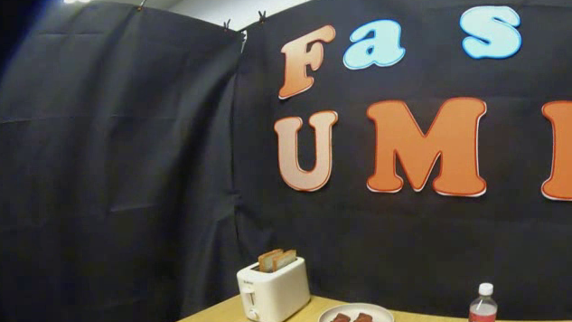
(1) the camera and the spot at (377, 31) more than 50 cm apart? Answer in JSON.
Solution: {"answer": true}
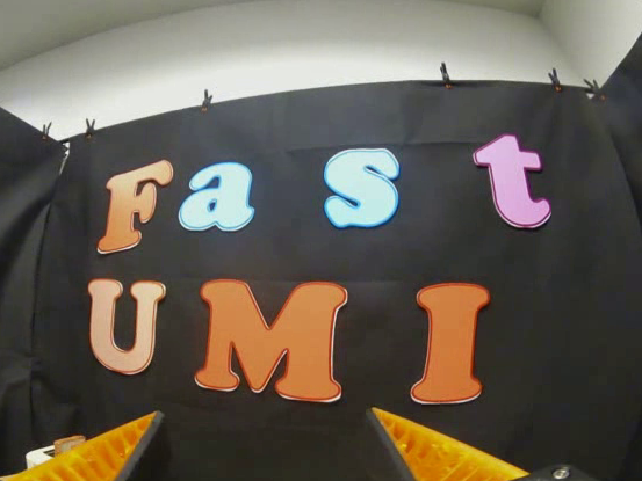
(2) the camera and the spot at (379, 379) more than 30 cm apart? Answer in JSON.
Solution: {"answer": true}
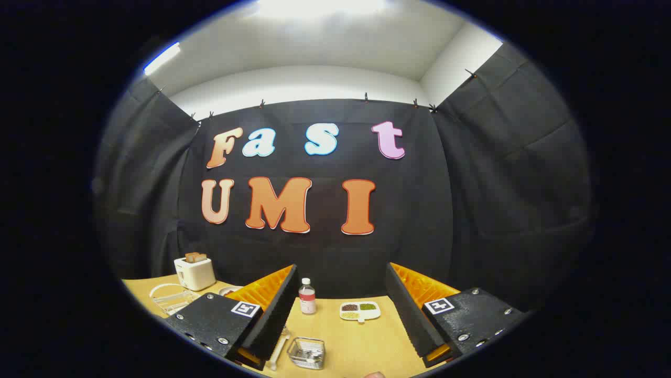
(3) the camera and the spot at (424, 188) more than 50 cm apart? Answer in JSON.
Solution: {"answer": true}
